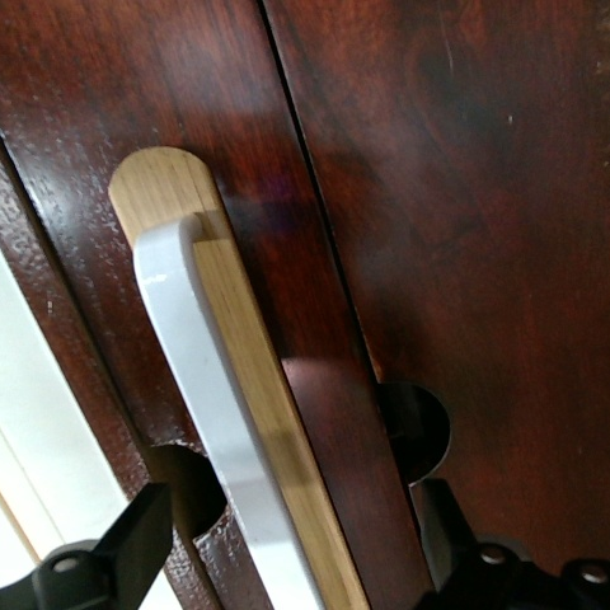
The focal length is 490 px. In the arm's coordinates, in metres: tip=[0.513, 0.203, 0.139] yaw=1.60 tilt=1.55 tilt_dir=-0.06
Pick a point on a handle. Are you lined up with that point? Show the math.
Handle: at (216, 420)
Where the gripper would land if lowered straight down: (450, 423)
Error right in the picture ≈ -0.030 m
Error up in the picture ≈ 0.034 m
Picture right, in the arm's axes = (cos(yaw), sin(yaw)) = (cos(1.60), sin(1.60)) = (-0.029, 1.000)
Picture up, in the arm's axes = (-sin(yaw), cos(yaw)) = (-1.000, -0.029)
Move = error right × picture right + error up × picture up = -0.030 × (-0.029, 1.000) + 0.034 × (-1.000, -0.029) = (-0.033, -0.031) m
Goal = tip + move = (0.513, 0.203) + (-0.033, -0.031) = (0.480, 0.172) m
Distance to move = √((-0.033)² + (-0.031)²) = 0.045 m
Lined up (within 0.02 m)? 0.045 ≥ 0.02, so no
